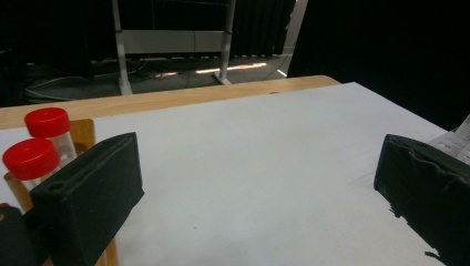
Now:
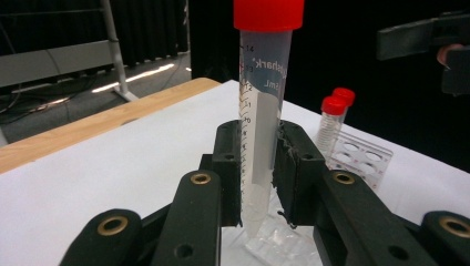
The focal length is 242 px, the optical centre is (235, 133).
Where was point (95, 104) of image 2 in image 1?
[197, 83]
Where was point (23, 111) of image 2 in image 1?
[145, 75]
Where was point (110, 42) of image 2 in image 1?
[225, 33]
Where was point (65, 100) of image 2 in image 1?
[175, 74]
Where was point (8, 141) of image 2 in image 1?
[133, 93]
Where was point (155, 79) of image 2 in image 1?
[248, 73]
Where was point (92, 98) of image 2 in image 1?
[195, 77]
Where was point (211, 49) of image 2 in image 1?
[313, 56]
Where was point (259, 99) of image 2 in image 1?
out of view
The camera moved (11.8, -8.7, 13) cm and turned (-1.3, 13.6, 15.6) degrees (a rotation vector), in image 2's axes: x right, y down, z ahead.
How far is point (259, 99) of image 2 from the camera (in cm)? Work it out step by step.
Same point in image 1: out of view, so can't triangulate
Estimated depth ≈ 7.3 cm
